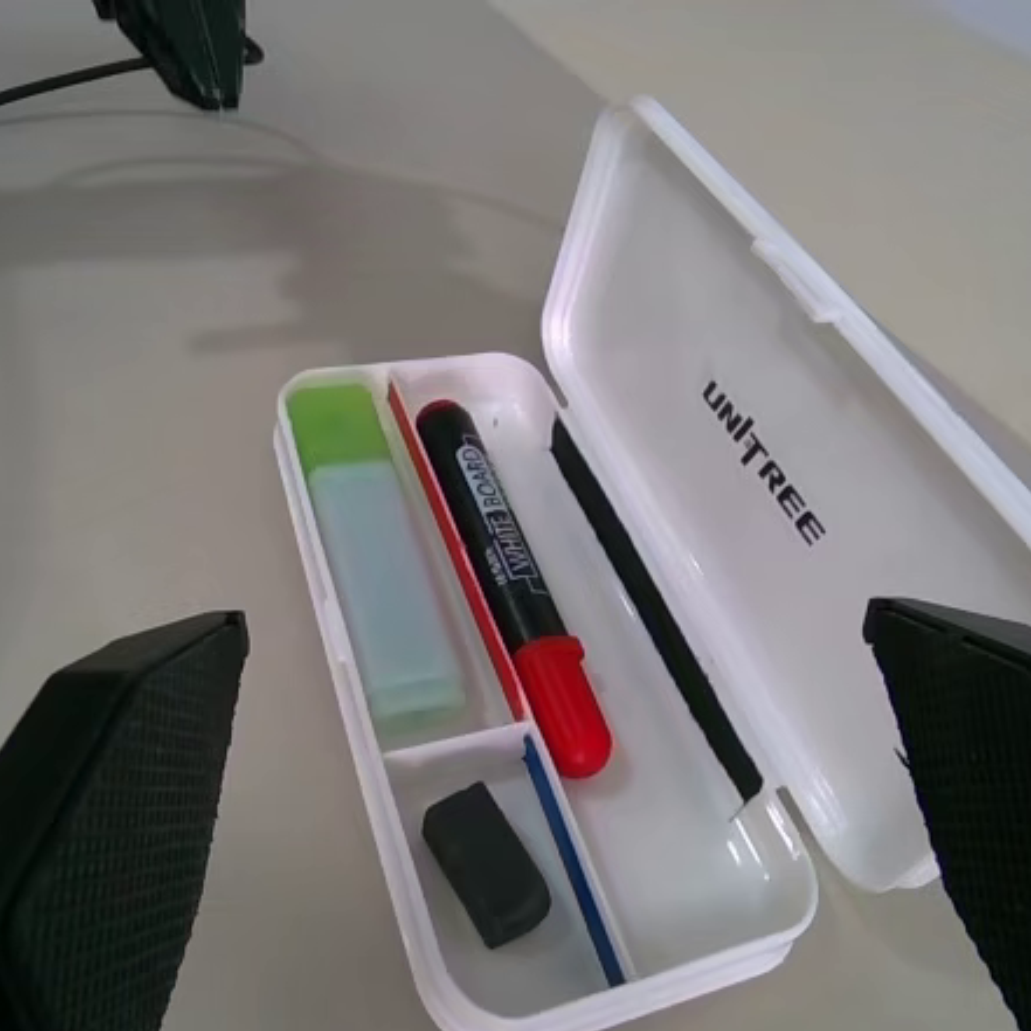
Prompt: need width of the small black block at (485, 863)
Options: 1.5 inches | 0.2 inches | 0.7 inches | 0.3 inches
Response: 0.7 inches

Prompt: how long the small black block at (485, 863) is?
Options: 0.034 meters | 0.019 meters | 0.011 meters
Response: 0.034 meters

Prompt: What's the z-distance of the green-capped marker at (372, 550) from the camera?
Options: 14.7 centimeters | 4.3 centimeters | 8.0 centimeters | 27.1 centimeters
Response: 27.1 centimeters

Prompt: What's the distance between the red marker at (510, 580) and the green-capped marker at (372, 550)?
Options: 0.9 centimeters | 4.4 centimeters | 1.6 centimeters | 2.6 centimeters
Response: 4.4 centimeters

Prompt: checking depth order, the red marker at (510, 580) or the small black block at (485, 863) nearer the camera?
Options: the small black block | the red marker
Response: the small black block

